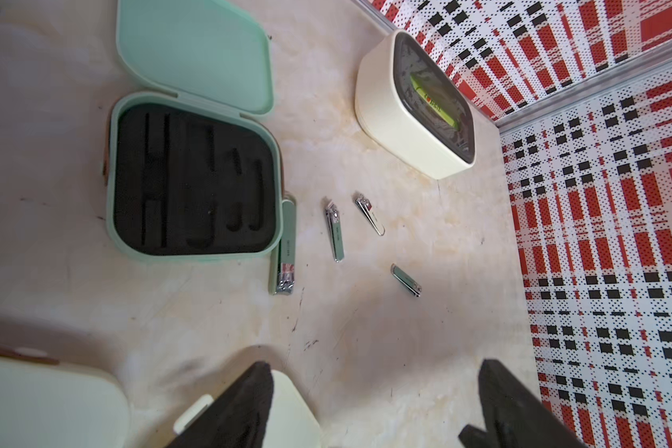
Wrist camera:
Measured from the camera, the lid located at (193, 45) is 211mm away.
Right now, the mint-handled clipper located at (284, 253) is 154mm from the gripper tips.
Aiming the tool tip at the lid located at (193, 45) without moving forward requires 141mm left and 108mm up.
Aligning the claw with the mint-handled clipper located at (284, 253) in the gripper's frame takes 75mm left and 37mm down.
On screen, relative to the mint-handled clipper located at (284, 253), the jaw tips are lower.
